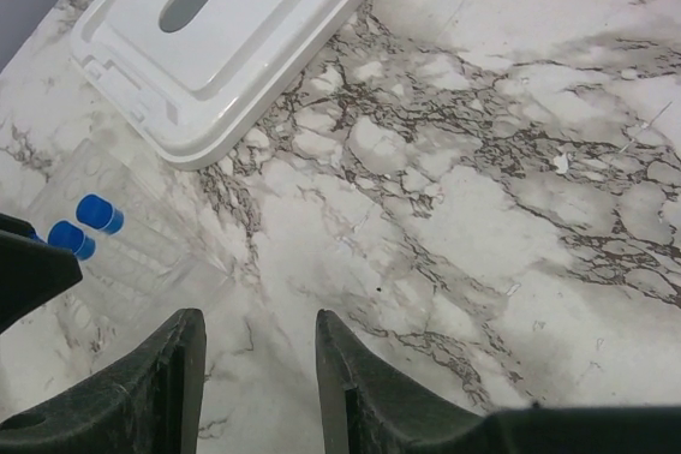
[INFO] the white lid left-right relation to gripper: left
